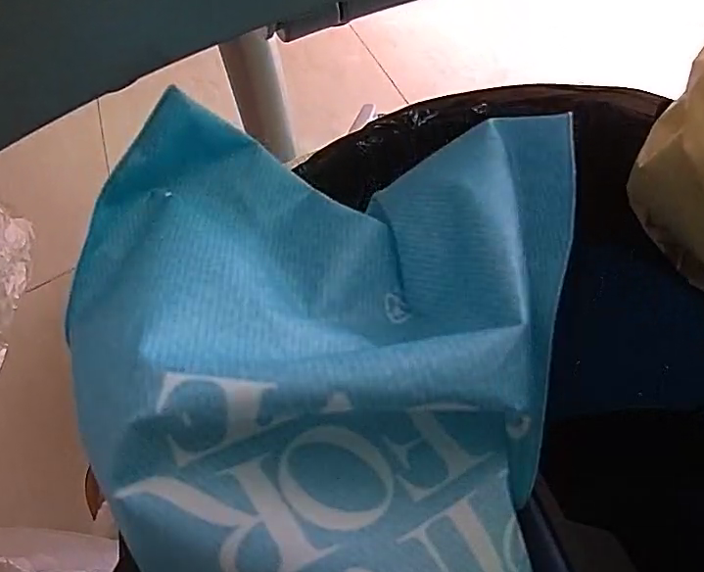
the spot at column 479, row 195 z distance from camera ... 0.09 meters.
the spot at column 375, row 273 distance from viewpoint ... 0.09 meters.
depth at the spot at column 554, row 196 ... 0.09 meters.
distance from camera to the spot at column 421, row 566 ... 0.06 meters.
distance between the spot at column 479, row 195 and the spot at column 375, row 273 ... 0.02 meters.
